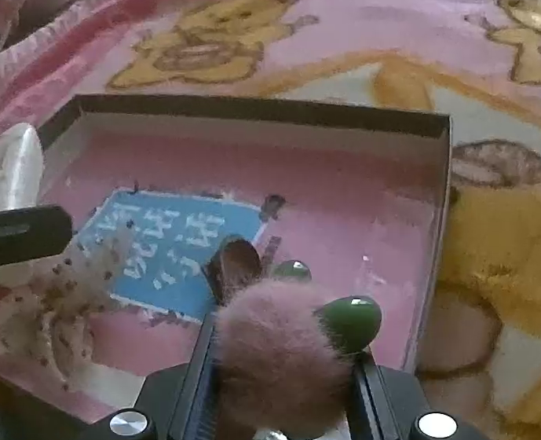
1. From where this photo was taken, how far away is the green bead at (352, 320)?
Around 10 cm
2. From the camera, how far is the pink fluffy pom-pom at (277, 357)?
Around 10 cm
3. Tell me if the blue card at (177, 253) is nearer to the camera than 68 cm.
Yes
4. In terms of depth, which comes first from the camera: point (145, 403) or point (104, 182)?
Point (145, 403)
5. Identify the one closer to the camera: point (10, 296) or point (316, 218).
Point (10, 296)
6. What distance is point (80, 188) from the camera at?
Around 34 cm
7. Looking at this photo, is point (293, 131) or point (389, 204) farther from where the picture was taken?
Point (293, 131)
